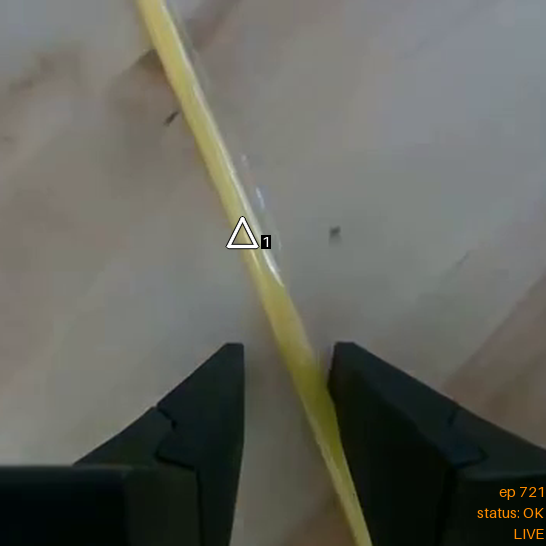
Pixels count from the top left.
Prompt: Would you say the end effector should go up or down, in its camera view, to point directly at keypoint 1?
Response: up

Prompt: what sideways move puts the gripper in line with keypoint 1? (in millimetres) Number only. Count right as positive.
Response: -11

